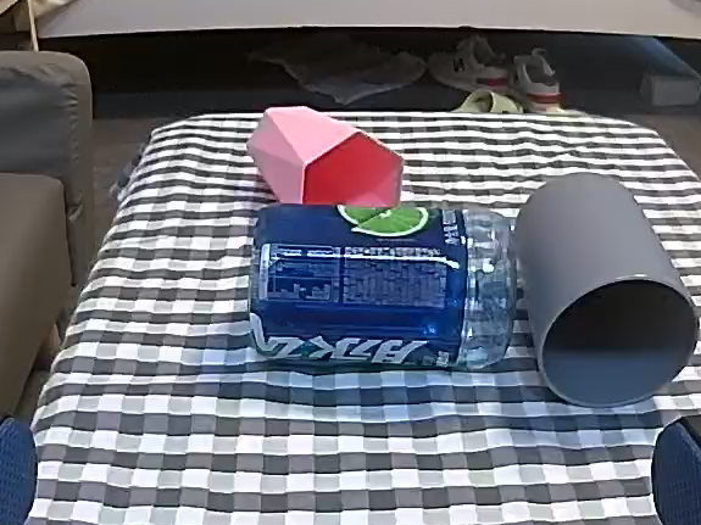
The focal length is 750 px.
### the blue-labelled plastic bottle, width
6.7 cm

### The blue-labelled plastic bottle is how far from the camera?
30.0 cm

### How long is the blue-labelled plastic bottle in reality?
10.9 cm

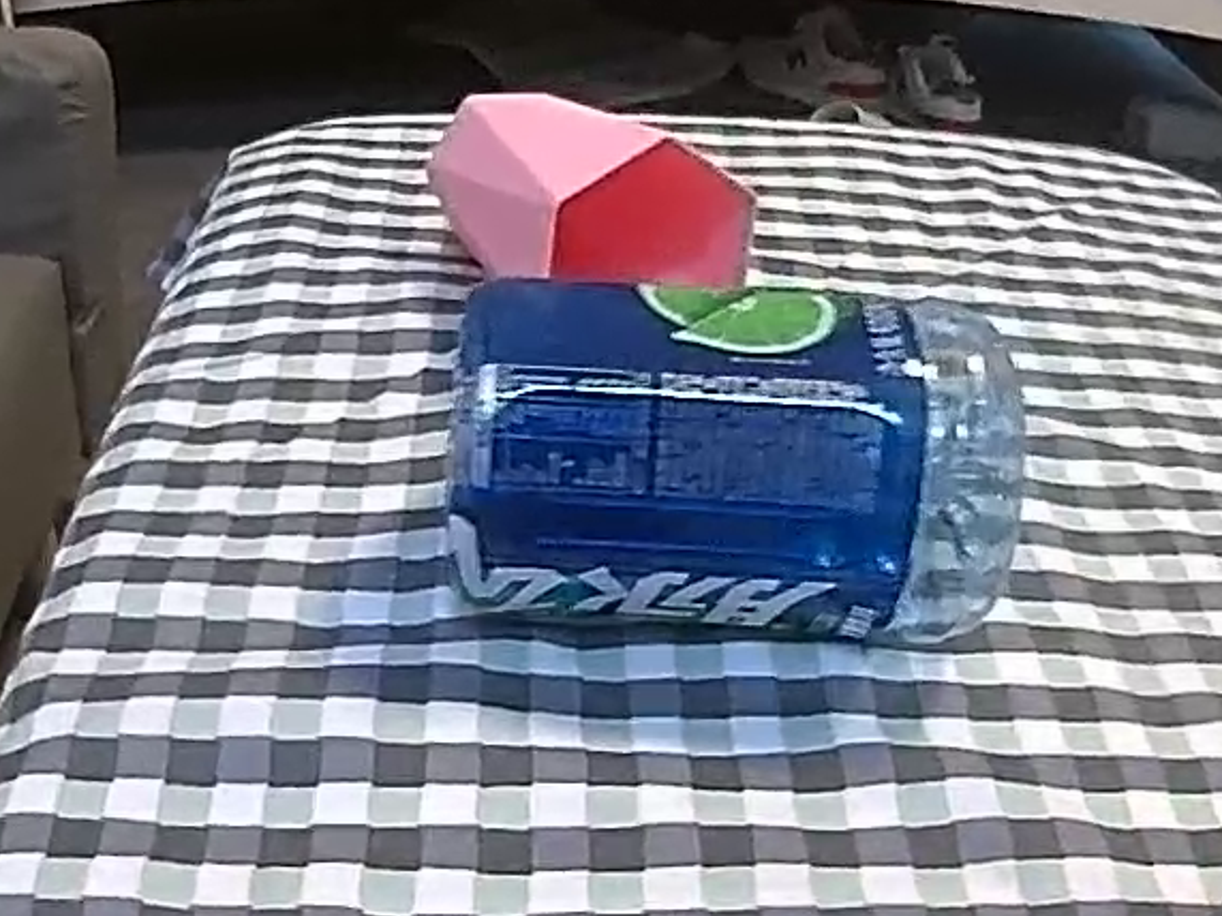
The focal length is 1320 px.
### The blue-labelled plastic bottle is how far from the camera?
23.9 cm

